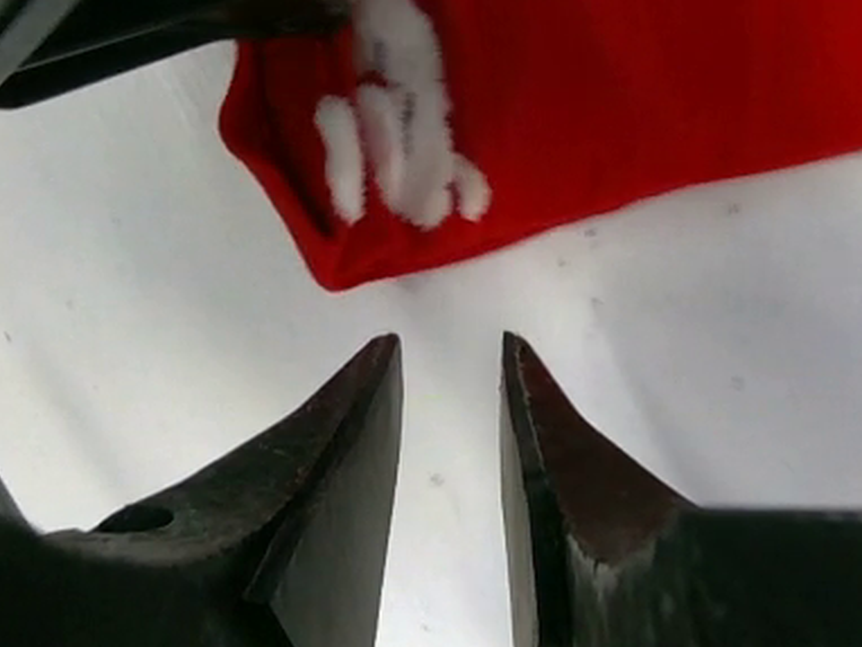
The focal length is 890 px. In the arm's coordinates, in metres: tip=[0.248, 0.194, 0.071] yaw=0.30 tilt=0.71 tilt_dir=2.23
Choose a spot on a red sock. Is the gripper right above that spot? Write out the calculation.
Red sock: at (777, 5)
Spot straight below the gripper: (538, 266)
Error right in the image ~ 0.050 m
Error up in the image ~ 0.059 m
Image right, in the arm's axes = (cos(yaw), sin(yaw)) = (cos(0.30), sin(0.30)) = (0.955, 0.296)
Image up, in the arm's axes = (-sin(yaw), cos(yaw)) = (-0.296, 0.955)
Move = error right * image right + error up * image up = 0.050 * (0.955, 0.296) + 0.059 * (-0.296, 0.955) = (0.030, 0.071) m
Goal = tip + move = (0.248, 0.194) + (0.030, 0.071) = (0.278, 0.265) m
Distance to move = sqrt(0.030**2 + 0.071**2) = 0.077 m
Lined up (within 0.02 m)? 0.077 >= 0.02, so no
